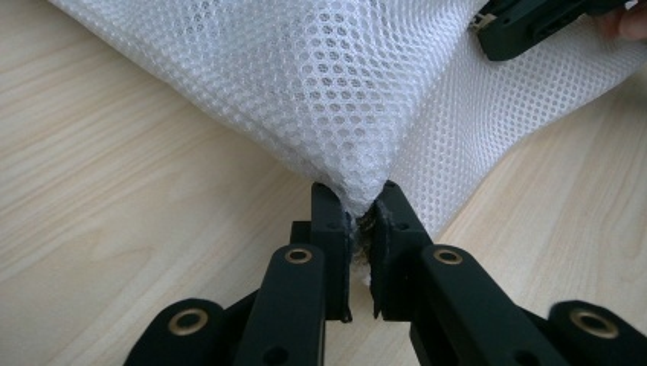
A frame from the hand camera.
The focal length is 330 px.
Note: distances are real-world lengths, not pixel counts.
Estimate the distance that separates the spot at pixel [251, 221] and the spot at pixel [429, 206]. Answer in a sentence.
The Euclidean distance from the spot at pixel [251, 221] to the spot at pixel [429, 206] measures 80 millimetres.
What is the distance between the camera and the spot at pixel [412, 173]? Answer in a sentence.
From the viewpoint of this photo, the spot at pixel [412, 173] is 146 millimetres away.
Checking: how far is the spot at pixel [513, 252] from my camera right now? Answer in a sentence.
The estimated depth of the spot at pixel [513, 252] from the camera is 155 millimetres.
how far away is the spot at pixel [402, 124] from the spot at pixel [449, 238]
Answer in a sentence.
The direct distance between the spot at pixel [449, 238] and the spot at pixel [402, 124] works out to 70 millimetres.
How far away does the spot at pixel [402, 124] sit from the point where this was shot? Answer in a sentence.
From the lens, the spot at pixel [402, 124] is about 110 millimetres away.
